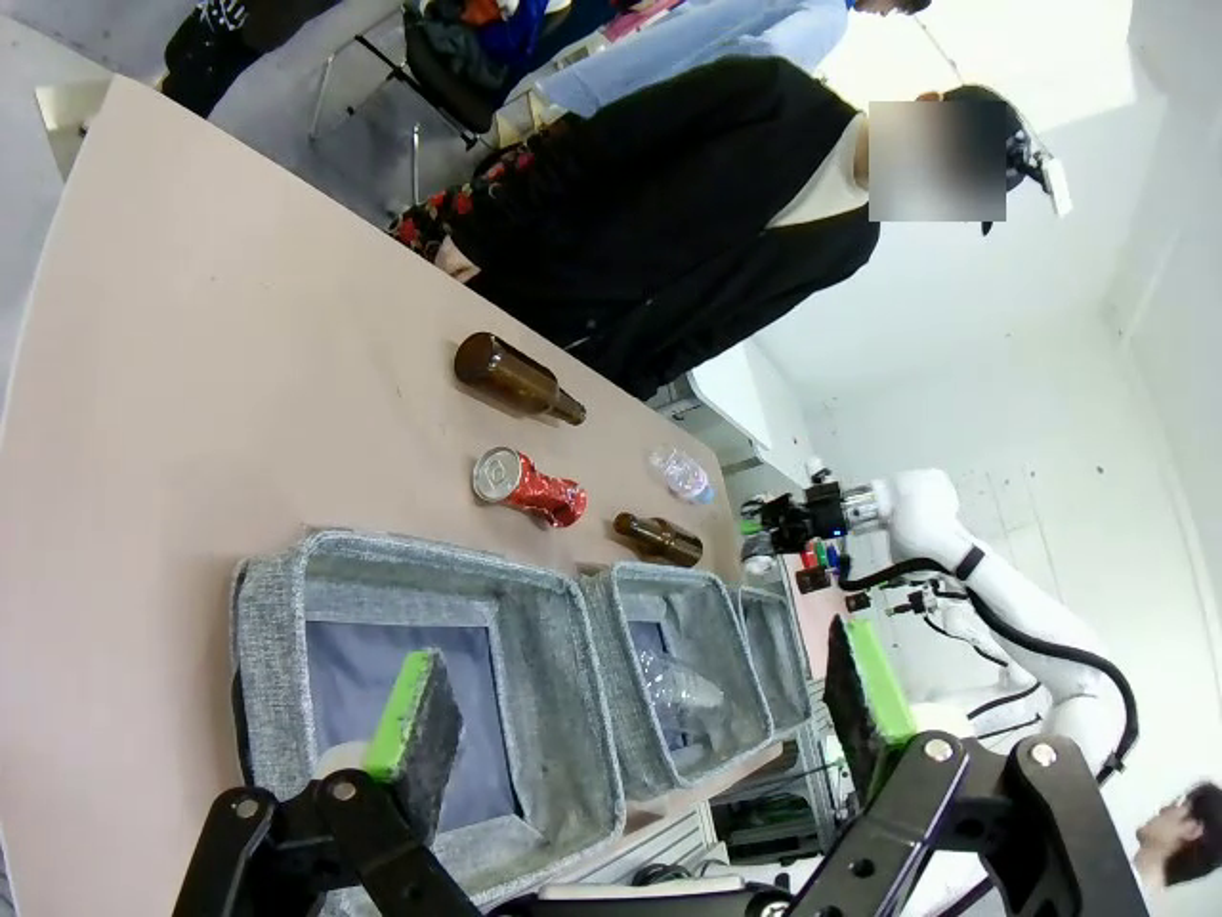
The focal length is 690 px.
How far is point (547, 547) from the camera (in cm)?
70.2
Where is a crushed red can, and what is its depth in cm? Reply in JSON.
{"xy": [506, 478], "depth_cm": 60.9}
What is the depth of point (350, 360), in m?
0.524
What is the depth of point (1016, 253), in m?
2.845
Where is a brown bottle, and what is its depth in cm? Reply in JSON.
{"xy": [493, 367], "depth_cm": 64.3}
